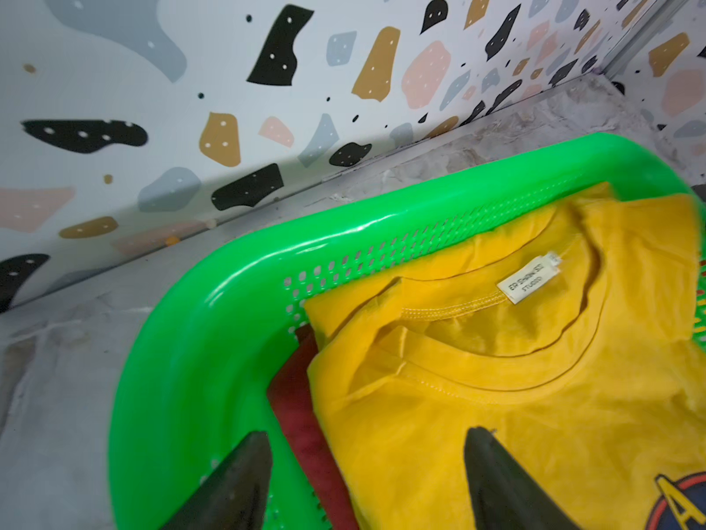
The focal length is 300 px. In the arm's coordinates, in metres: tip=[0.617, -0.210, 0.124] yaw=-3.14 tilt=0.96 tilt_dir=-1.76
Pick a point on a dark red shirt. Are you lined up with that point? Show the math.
Dark red shirt: pixel (299, 413)
Where the gripper would land, going straight down: (340, 437)
Offset right in the image: about -0.019 m
Offset up in the image: about 0.010 m
Image right, in the arm's axes = (cos(yaw), sin(yaw)) = (cos(-3.14), sin(-3.14)) = (-1.000, -0.002)
Image up, in the arm's axes = (-sin(yaw), cos(yaw)) = (0.002, -1.000)
Move = offset right * image right + offset up * image up = -0.019 * (-1.000, -0.002) + 0.010 * (0.002, -1.000) = (0.019, -0.010) m
Target = tip + move = (0.617, -0.210) + (0.019, -0.010) = (0.636, -0.220) m
Length of the move = sqrt(0.019^2 + (-0.010)^2) = 0.021 m
Lined up (within 0.02 m)? 0.021 >= 0.02, so no
